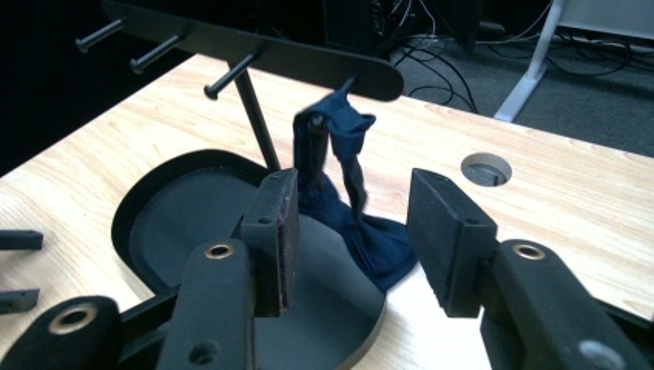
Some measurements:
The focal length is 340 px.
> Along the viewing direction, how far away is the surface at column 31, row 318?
31.0 centimeters
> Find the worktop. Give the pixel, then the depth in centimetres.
column 579, row 191, 31.6 centimeters
